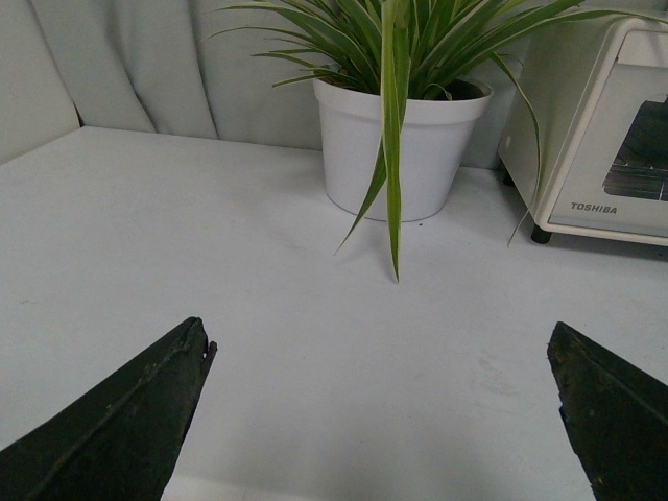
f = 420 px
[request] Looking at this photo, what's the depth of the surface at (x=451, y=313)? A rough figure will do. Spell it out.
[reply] Thirteen inches.
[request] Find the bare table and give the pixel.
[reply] (x=210, y=262)
